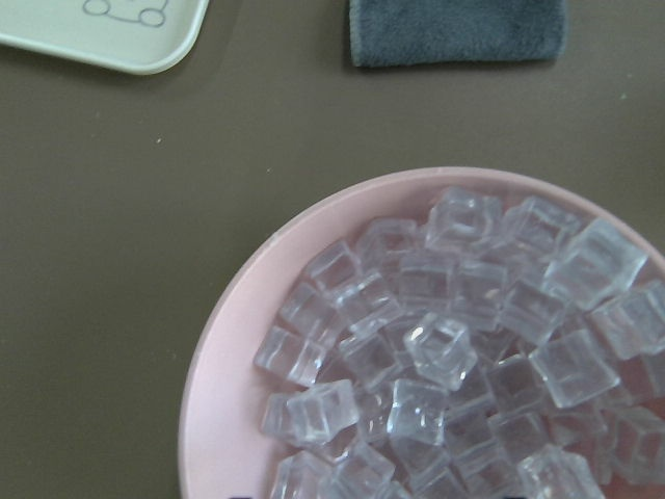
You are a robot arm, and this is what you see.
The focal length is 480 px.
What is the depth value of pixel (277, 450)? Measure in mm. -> Approx. 239 mm.
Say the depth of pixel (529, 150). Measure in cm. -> Approx. 28.1 cm.
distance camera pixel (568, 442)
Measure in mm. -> Approx. 202 mm.
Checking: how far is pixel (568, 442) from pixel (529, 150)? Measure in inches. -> Approx. 6.3 in.
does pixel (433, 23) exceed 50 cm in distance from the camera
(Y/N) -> N.
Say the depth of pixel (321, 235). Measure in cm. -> Approx. 20.7 cm.
